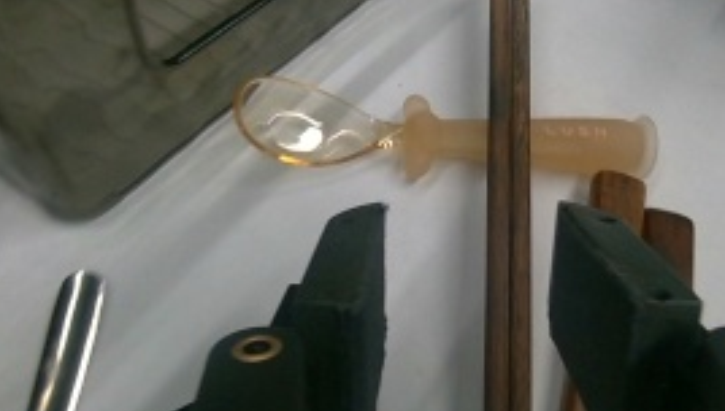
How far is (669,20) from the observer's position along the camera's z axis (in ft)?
0.79

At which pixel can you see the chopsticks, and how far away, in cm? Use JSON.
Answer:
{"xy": [507, 225], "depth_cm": 16.3}

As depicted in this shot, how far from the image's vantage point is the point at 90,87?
0.457ft

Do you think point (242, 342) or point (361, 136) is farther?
point (361, 136)

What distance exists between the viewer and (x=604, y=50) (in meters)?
0.23

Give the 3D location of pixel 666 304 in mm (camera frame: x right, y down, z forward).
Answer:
(37, 12, 68)

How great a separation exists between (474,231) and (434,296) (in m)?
0.03

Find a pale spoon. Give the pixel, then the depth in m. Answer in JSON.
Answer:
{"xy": [453, 139], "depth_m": 0.178}

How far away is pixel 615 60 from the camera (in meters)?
0.22

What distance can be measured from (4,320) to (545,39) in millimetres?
199

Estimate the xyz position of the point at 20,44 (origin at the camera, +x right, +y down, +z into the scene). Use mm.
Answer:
(-66, -31, 120)

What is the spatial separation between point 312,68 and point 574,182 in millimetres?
97

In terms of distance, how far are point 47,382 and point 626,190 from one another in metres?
0.16

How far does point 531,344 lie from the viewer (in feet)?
0.48

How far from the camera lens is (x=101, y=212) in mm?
166

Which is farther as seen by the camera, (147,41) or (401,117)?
(401,117)

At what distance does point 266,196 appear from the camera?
0.17 metres

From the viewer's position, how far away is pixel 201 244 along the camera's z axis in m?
0.16

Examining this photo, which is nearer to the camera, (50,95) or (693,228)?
(50,95)
